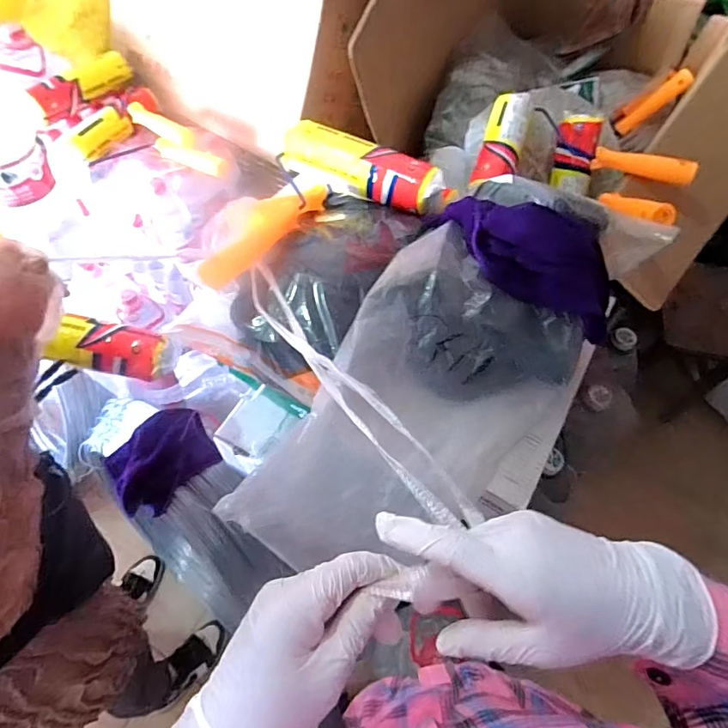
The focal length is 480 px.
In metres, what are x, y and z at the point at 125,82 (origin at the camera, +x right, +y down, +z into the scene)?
(-0.498, -0.587, 1.010)

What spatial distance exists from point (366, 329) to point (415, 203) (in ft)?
0.807

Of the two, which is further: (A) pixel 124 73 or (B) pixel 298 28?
(A) pixel 124 73

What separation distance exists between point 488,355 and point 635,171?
0.494 m

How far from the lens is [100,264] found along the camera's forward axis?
1088 mm

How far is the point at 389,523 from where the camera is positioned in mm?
286

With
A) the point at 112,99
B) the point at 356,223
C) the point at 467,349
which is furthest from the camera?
the point at 112,99

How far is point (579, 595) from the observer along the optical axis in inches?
9.85

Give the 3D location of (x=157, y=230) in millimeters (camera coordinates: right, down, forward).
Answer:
(-420, -272, 984)

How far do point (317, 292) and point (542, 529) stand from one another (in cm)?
36.7

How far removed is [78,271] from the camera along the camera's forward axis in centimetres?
106.0

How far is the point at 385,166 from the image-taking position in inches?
25.11

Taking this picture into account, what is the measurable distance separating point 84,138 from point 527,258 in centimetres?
85.3

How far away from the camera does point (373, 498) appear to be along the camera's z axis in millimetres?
455

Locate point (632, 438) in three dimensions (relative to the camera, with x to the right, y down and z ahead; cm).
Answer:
(67.7, 18.7, 122.0)

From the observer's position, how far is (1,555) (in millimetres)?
385

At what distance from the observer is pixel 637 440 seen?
122.2 cm

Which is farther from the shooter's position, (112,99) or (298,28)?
(112,99)

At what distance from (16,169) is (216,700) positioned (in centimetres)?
112.5

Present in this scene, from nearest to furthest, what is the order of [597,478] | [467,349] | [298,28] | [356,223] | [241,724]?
[241,724] < [467,349] < [356,223] < [298,28] < [597,478]

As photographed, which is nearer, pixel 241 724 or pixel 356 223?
pixel 241 724

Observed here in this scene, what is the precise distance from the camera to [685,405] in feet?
4.837

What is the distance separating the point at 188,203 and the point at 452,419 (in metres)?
0.732
